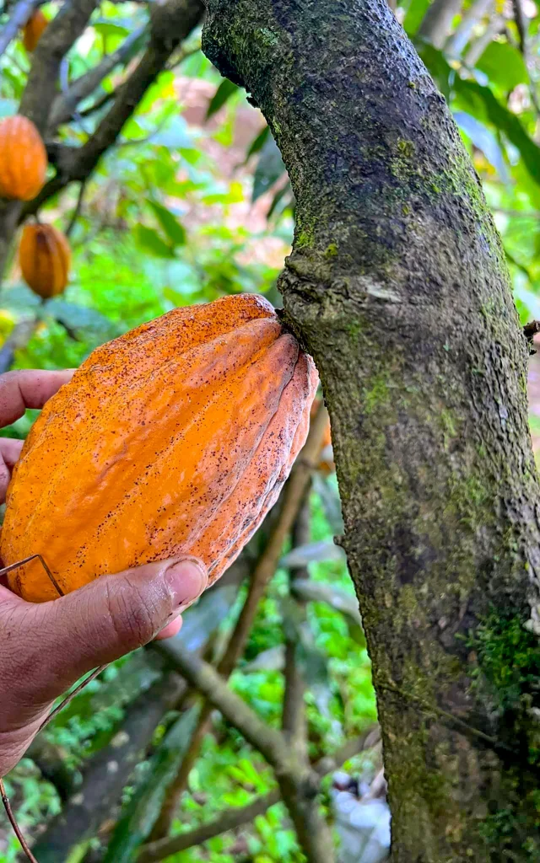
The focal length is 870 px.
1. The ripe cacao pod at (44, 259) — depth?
69.6 inches.
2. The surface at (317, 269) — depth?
29.9 inches.
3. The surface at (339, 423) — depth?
29.1 inches.
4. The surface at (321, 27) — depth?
30.7 inches.
